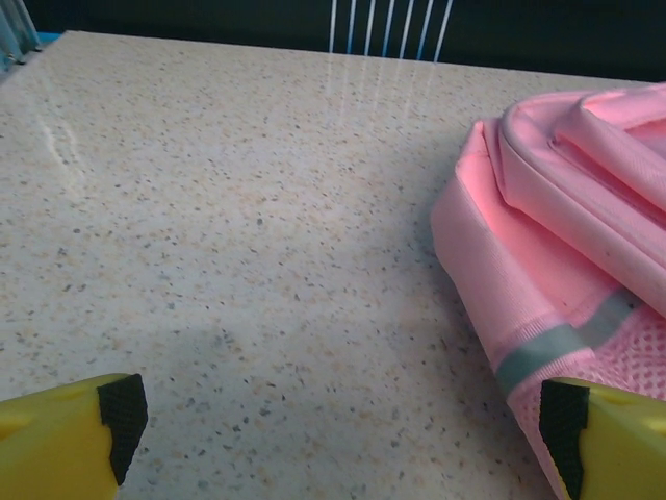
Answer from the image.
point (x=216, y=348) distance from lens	18.0 centimetres
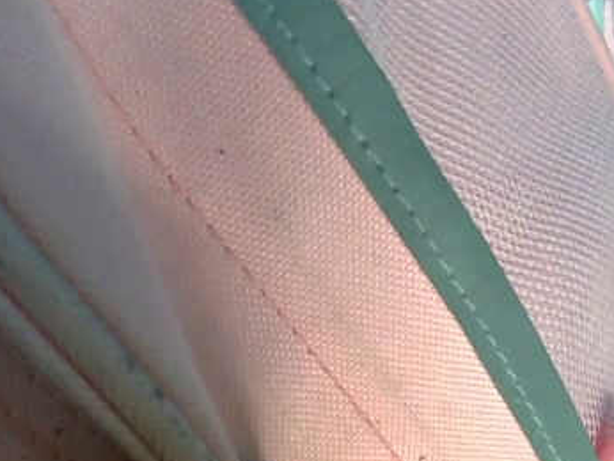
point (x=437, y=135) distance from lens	12.2 centimetres
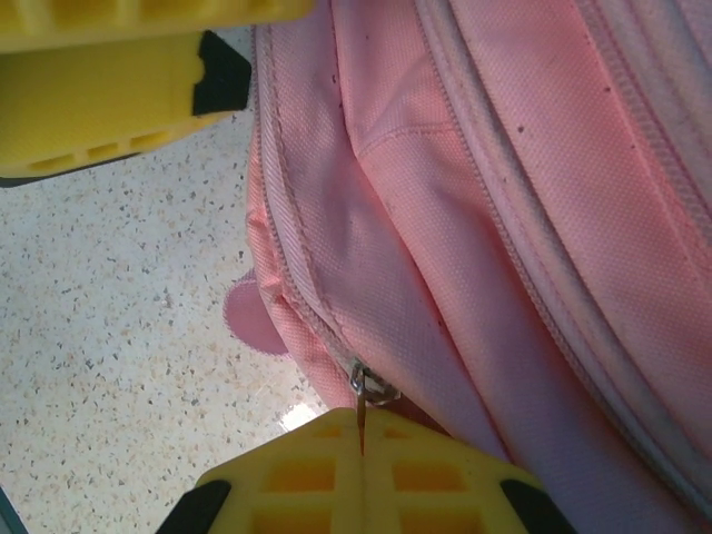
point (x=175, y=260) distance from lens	20.5 centimetres
